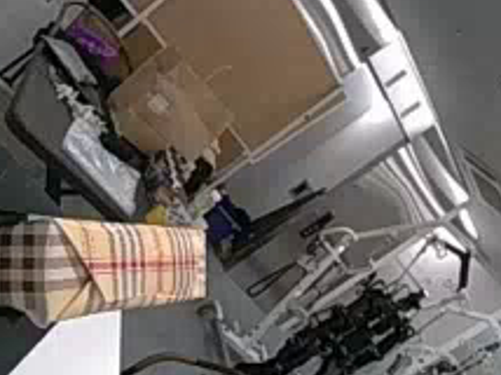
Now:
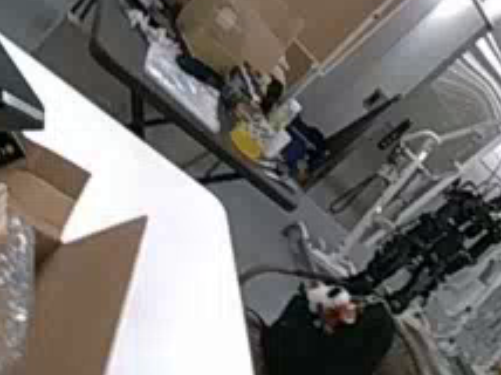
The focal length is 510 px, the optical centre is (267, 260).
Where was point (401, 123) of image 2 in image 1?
[324, 215]
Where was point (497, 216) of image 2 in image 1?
[404, 315]
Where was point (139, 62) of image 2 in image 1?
[58, 137]
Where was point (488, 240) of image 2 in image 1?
[394, 338]
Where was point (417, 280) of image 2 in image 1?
[326, 371]
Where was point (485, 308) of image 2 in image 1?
out of view
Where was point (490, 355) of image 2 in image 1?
out of view
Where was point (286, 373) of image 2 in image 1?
out of view
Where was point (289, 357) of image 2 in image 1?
out of view
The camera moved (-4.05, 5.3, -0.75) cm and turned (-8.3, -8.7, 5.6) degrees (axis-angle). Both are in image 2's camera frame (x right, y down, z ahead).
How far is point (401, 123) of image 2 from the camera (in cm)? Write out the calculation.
Match in image 1: (324, 215)
Lens distortion: small
Corrected for the turn = (324, 215) rotated by (8.3, 8.7, -5.6) degrees = (398, 127)
Shift in y = 127 - 123 = 4 px, too small to triangulate
Depth ≈ 472.1 cm
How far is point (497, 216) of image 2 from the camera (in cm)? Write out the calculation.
Match in image 1: (404, 315)
Lens distortion: small
Corrected for the turn = (404, 315) rotated by (8.3, 8.7, -5.6) degrees = (492, 224)
Shift in y = 224 - 216 = 8 px, too small to triangulate
Depth ≈ 300.9 cm
